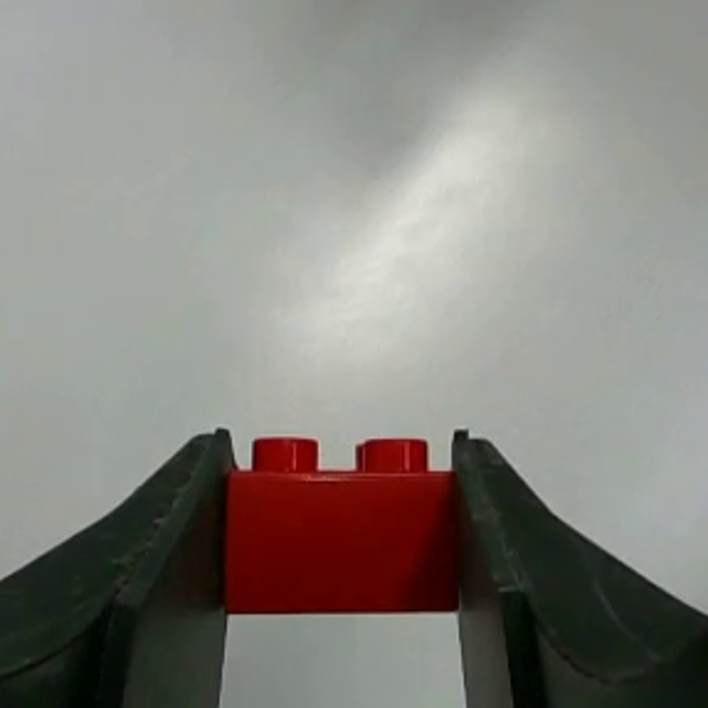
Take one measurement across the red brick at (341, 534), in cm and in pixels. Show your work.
Actual size: about 1.8 cm
Edges: (341, 472), (341, 610)
Size in pixels = 610 - 472 = 138 px
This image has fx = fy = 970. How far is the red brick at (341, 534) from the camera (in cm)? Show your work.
Distance from the camera = focal length * actual size / size in pixels = 970 * 1.8 / 138 = 12.7 cm
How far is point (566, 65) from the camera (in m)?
0.365
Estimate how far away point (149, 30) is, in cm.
35.3
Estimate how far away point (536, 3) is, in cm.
36.7
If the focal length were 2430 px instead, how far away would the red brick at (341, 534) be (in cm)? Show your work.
Distance from the camera = focal length * actual size / size in pixels = 2430 * 1.8 / 138 = 31.7 cm
